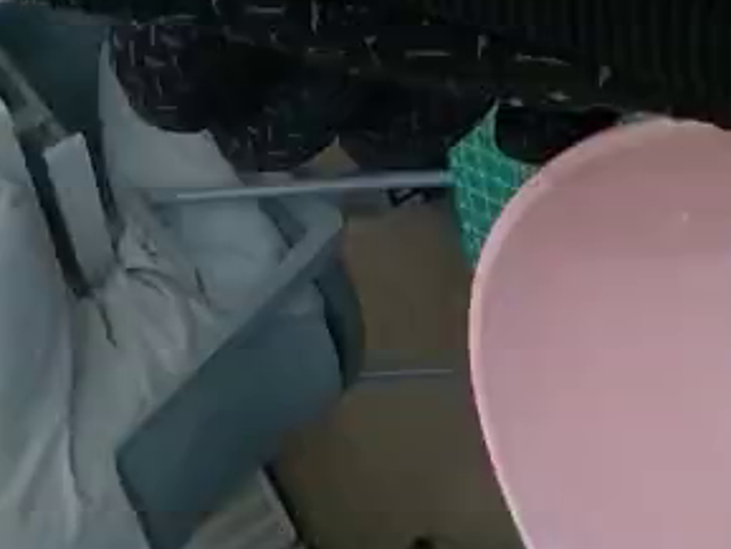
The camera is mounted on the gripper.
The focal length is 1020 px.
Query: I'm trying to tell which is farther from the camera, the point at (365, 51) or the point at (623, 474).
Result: point at (623, 474)
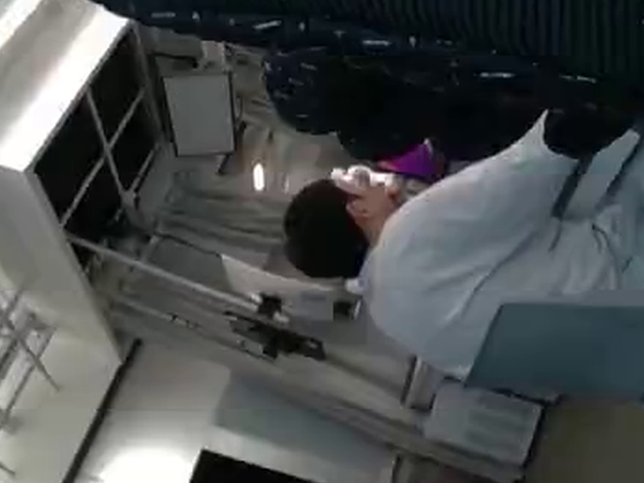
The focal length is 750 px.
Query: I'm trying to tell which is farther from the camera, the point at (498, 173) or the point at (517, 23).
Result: point at (498, 173)
